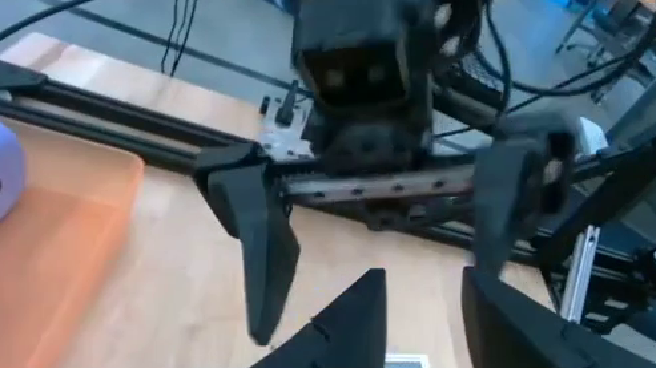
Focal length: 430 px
How far ahead, along the approach direction, is the orange tray at column 29, row 267 from the gripper fingers? In cm, please. Number only.
21.4
The orange tray at column 29, row 267, left of the hand or right of it?
left
